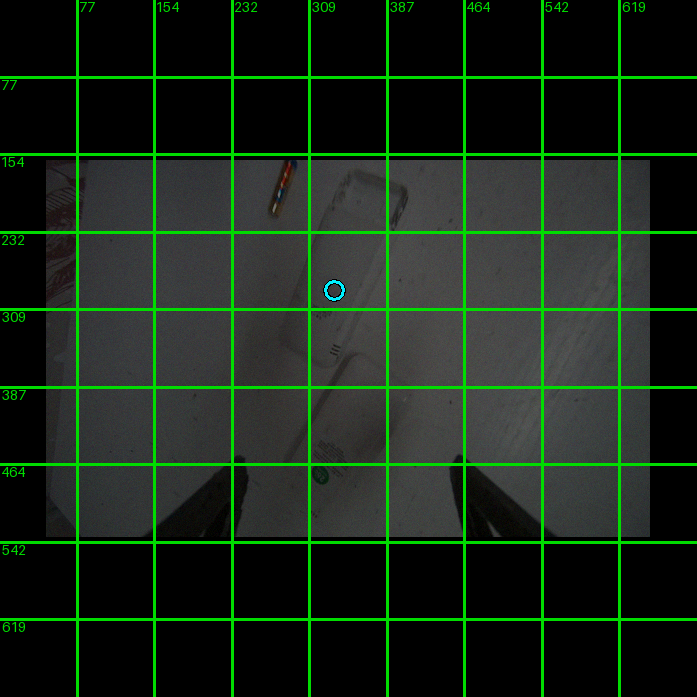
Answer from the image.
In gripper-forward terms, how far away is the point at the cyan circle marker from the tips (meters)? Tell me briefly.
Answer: The point at the cyan circle marker: 0.092 m.
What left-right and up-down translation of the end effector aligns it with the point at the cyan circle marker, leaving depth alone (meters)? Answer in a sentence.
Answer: Shift 0.008 m left and 0.051 m up.
